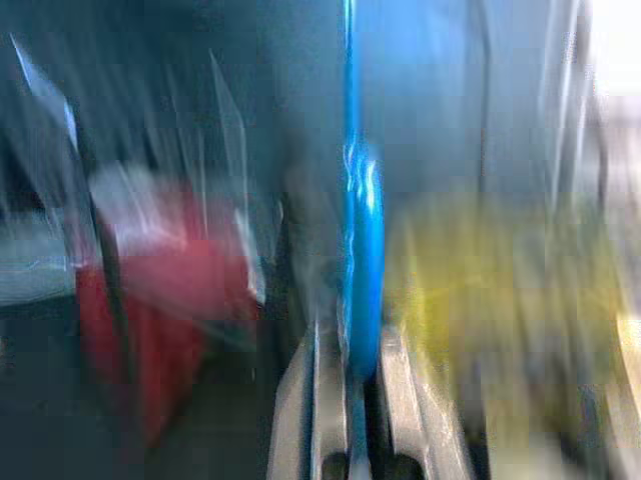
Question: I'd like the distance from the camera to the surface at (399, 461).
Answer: 6.6 centimetres

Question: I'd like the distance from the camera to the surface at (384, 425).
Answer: 7.0 centimetres

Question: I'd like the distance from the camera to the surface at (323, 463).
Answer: 6.7 centimetres

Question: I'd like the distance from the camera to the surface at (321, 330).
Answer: 8.8 centimetres

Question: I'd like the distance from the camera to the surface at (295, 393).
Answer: 7.7 centimetres

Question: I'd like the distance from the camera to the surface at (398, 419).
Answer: 6.9 centimetres

